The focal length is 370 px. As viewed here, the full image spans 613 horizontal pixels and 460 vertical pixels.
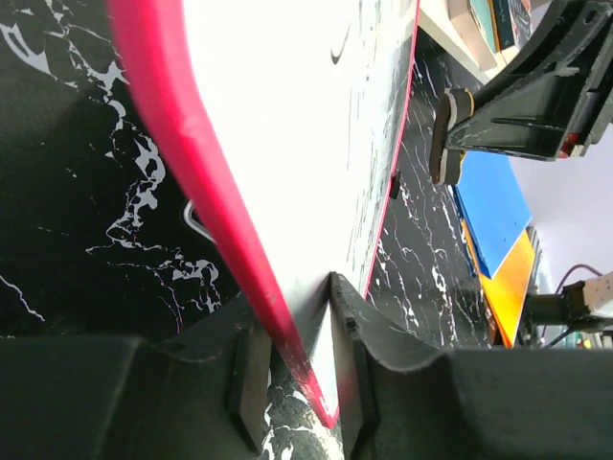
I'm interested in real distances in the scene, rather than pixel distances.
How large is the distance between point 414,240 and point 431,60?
341 millimetres

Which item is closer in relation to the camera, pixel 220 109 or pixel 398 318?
pixel 220 109

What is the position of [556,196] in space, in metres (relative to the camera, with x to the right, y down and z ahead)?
(0.617, -0.091, 0.919)

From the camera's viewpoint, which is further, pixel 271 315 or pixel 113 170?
pixel 113 170

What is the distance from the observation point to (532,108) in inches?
10.31

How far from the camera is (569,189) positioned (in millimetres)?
897

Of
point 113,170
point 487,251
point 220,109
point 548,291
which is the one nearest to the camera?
point 220,109

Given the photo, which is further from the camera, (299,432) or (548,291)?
(548,291)

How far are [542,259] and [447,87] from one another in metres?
0.61

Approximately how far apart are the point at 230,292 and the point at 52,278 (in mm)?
100

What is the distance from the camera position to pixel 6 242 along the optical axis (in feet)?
0.53

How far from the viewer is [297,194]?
8.8 cm

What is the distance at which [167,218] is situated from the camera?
218mm

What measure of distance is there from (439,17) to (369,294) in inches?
14.34

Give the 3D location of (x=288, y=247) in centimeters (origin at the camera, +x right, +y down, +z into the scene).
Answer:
(-0.4, 0.3, 8.5)

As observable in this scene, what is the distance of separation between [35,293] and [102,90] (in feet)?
0.37

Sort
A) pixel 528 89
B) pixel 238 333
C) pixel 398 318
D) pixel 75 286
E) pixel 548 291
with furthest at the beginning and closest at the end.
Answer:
pixel 548 291 → pixel 398 318 → pixel 528 89 → pixel 75 286 → pixel 238 333

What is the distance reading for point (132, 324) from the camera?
0.636 feet

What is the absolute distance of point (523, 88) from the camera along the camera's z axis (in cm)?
25.2

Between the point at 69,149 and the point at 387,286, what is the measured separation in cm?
30.2

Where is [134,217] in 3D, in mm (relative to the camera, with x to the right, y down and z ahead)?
(-95, -9, 204)

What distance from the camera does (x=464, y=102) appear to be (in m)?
0.27

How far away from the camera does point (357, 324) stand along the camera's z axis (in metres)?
0.09
